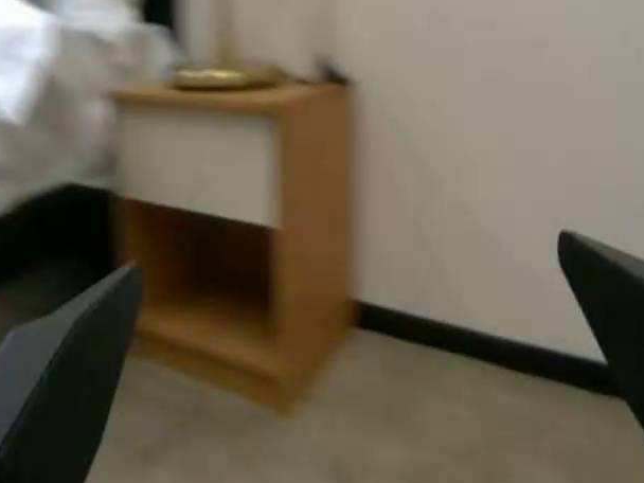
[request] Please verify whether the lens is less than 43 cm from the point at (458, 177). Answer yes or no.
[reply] no
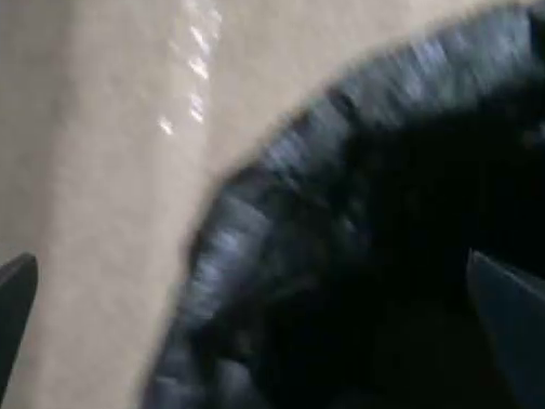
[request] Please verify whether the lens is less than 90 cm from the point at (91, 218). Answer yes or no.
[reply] yes
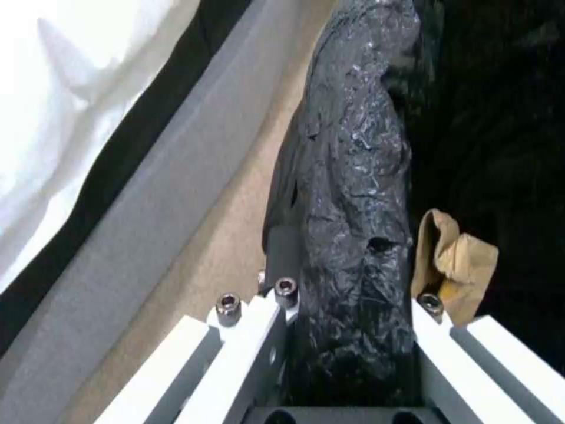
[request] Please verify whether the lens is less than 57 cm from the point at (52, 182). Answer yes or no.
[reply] yes
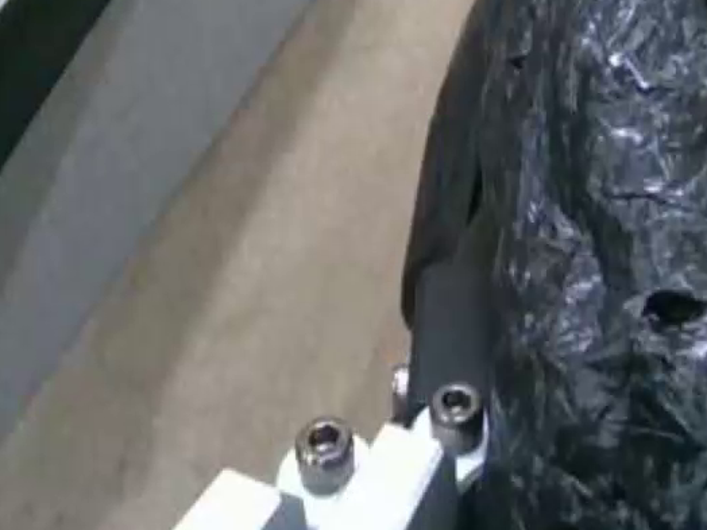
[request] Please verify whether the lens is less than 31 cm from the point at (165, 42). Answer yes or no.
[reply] no
